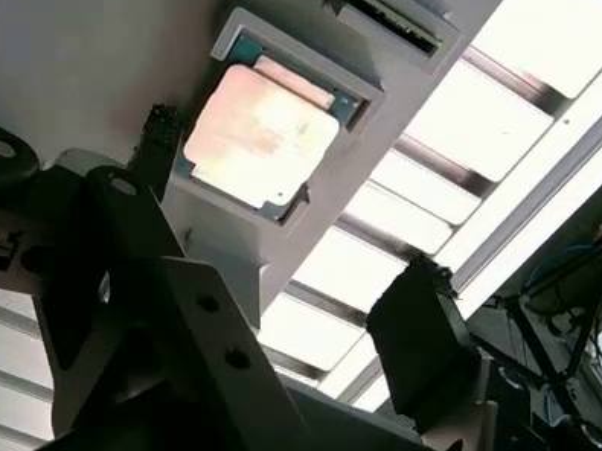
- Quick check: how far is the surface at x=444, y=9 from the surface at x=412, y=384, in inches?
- Straight line: 5.1 inches.
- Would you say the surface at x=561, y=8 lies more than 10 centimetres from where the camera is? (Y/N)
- Y
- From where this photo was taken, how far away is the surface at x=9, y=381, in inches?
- The camera is 11.4 inches from the surface at x=9, y=381.
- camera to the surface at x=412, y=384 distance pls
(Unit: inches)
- Estimated at 5.0 inches.
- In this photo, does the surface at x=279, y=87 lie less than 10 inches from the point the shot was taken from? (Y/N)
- Y
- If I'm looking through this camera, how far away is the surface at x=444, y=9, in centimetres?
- About 20.2 centimetres.
